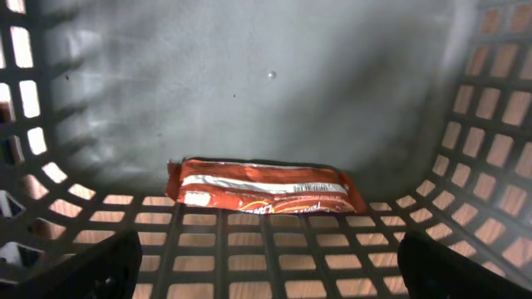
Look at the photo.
Q1. What is the separation between the fingertips and the barcode (centimetres)?
A1. 15.6 cm

Q2. Under 6 cm from my fingertips to the orange foil packet? Write 1 for yes and 0 for no.
A2. 0

